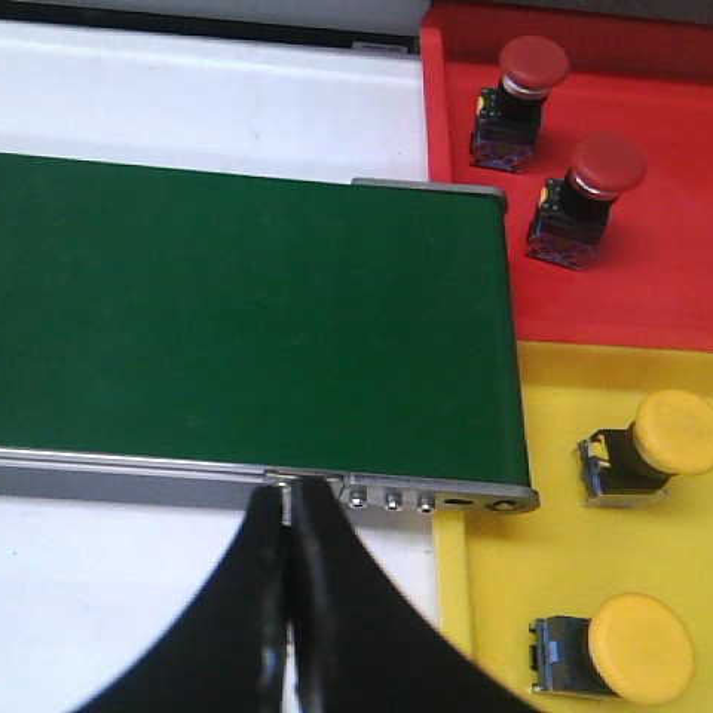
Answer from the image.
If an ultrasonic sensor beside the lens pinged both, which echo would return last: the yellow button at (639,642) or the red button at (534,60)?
The red button
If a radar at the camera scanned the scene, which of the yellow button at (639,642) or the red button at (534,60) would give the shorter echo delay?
The yellow button
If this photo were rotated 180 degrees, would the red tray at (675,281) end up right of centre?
No
